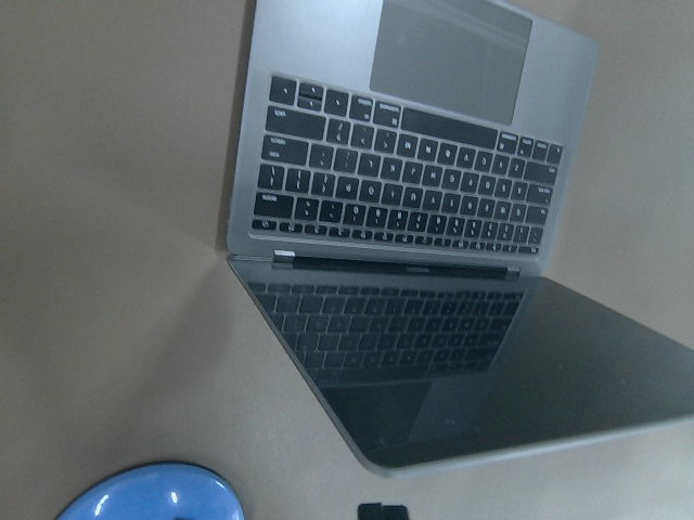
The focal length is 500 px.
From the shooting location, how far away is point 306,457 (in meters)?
0.41

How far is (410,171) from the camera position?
0.38 meters

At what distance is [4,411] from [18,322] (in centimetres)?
5.6

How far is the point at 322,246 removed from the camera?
36.1 cm

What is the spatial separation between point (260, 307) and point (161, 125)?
129 millimetres

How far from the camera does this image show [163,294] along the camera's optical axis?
1.071ft

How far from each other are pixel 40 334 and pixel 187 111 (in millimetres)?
160

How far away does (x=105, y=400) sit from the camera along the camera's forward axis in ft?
1.07

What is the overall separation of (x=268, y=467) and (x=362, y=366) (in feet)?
0.71

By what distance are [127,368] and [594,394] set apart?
0.906 feet

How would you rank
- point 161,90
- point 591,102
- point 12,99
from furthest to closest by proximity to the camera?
point 591,102 → point 161,90 → point 12,99

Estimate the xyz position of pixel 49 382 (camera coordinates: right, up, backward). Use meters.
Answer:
(-0.182, -0.073, -0.308)

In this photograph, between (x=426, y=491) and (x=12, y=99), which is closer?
(x=12, y=99)

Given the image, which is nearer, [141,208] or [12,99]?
[12,99]

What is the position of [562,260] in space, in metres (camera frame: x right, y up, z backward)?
(0.212, 0.002, -0.497)

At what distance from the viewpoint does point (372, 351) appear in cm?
24.1

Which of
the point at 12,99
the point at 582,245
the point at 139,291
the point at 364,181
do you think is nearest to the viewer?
the point at 12,99

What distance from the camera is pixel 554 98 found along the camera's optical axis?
1.412 feet

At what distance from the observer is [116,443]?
0.34 meters

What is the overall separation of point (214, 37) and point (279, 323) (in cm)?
18.0

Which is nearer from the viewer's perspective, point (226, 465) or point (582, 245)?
point (226, 465)

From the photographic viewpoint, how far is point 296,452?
40.6cm

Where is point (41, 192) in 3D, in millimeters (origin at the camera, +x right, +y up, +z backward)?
(-171, 40, -282)
